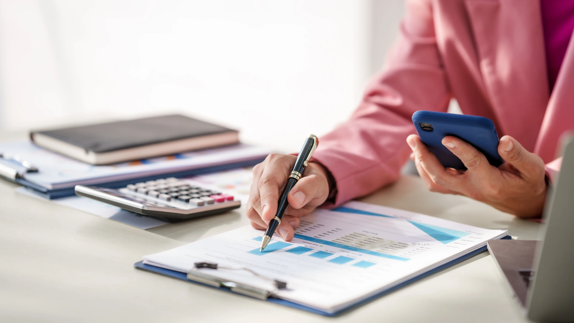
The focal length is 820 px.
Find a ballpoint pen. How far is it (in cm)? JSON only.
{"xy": [289, 185], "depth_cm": 74.2}
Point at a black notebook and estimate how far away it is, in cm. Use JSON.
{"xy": [135, 139], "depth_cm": 96.3}
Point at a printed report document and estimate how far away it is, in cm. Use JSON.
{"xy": [333, 253], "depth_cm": 67.6}
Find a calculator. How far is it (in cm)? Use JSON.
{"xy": [163, 199], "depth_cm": 79.7}
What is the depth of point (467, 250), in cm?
68.0
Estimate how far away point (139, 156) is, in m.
0.94
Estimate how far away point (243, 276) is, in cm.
62.7
